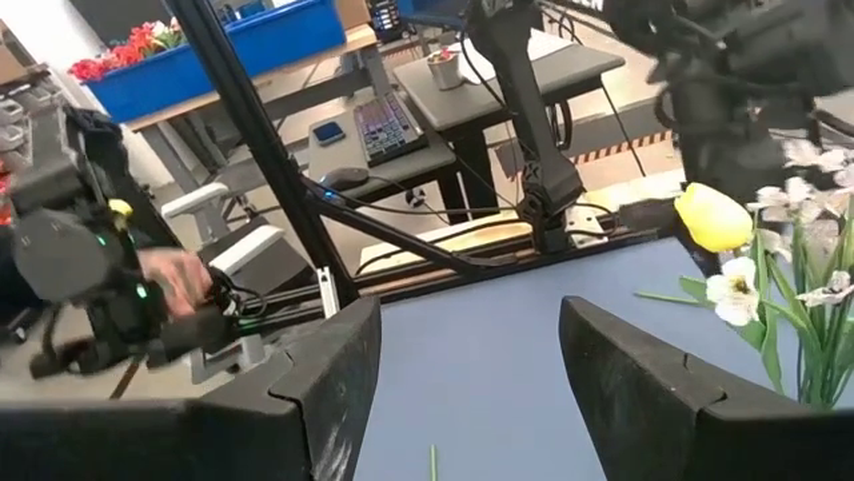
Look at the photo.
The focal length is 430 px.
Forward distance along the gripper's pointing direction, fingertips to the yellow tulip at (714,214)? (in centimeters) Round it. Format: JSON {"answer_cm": 15}
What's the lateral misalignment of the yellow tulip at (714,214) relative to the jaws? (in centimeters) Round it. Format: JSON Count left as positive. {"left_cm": -16}
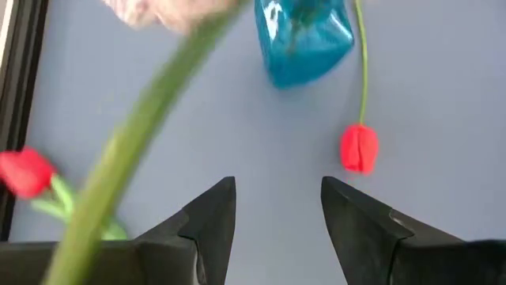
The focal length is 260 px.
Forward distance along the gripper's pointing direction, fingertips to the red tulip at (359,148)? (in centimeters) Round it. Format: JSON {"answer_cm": 14}
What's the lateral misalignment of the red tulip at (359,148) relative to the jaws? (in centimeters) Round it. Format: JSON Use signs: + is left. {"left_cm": -9}
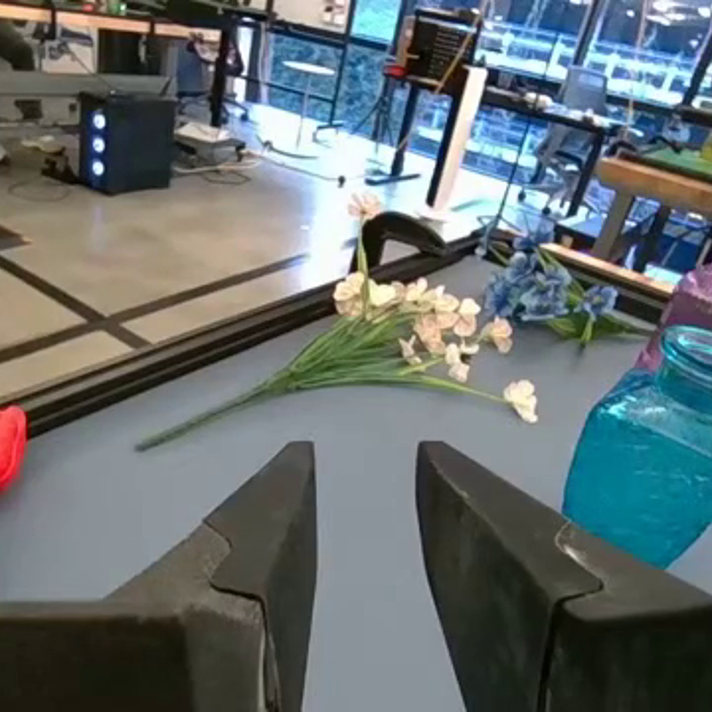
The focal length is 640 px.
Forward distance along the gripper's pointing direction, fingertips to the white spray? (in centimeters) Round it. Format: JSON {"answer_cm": 40}
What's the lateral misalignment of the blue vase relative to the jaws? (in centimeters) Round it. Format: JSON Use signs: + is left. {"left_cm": -15}
